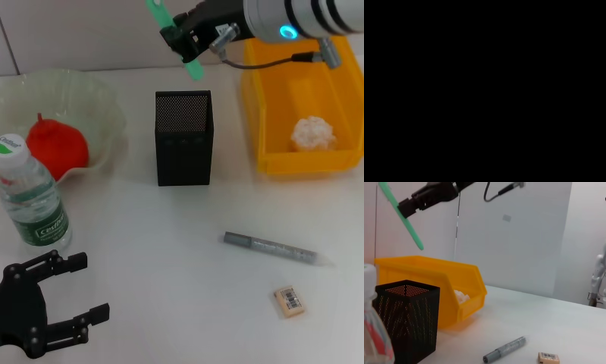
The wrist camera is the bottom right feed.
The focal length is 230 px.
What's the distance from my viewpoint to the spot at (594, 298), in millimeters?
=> 2191 mm
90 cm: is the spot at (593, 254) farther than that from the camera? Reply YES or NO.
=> YES
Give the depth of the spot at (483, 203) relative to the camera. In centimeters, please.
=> 87.1 cm
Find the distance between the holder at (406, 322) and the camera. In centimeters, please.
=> 31.8 cm
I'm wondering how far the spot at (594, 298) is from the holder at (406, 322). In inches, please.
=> 87.1 in
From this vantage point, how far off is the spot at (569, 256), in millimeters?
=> 2349 mm
